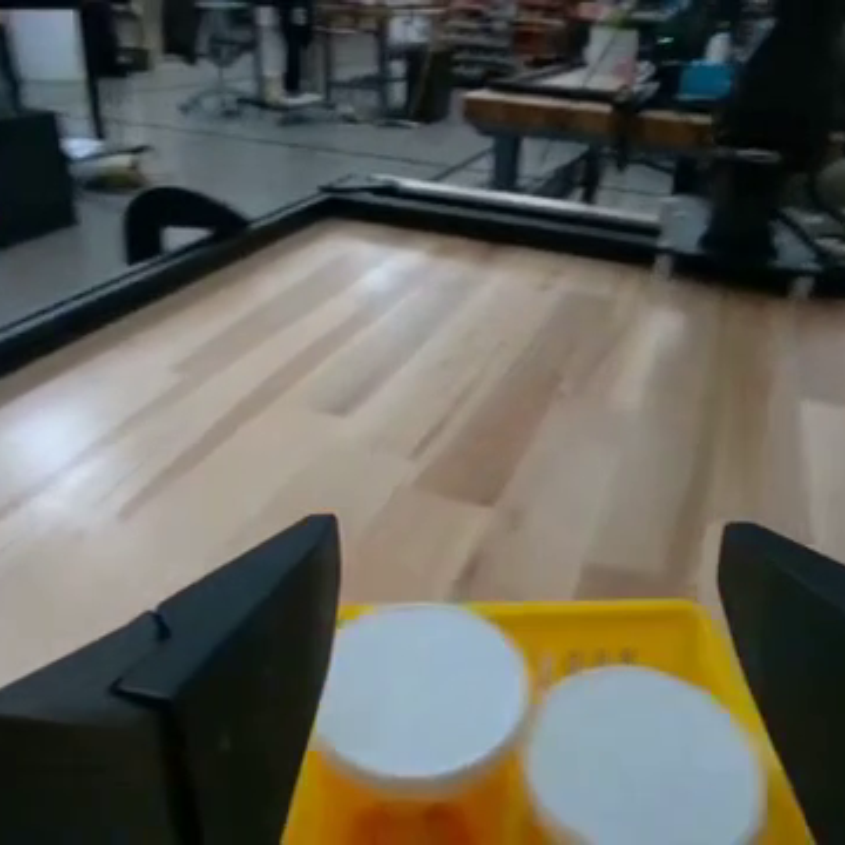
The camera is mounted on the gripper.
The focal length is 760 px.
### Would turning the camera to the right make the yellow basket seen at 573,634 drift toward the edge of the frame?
no

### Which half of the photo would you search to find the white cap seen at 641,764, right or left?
right

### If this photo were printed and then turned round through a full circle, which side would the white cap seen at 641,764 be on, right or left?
right

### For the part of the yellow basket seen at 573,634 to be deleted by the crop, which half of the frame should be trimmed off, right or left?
right

